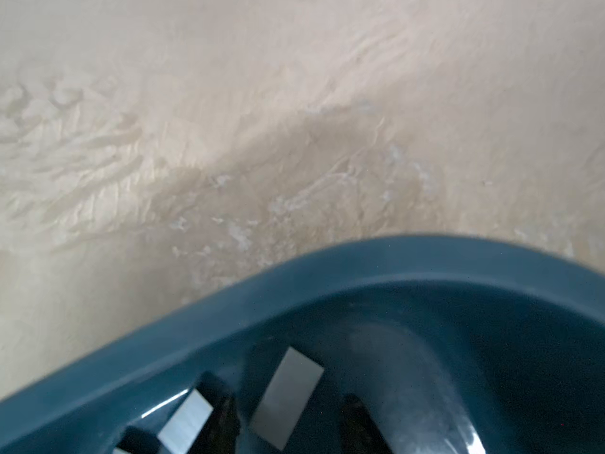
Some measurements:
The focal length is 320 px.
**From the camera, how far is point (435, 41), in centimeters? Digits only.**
11.4

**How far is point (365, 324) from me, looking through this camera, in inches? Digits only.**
3.9

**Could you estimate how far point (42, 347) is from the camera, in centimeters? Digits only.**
10.8

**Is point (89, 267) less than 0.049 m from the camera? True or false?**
false

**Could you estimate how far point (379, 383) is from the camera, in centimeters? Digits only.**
9.8

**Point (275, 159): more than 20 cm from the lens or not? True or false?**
false

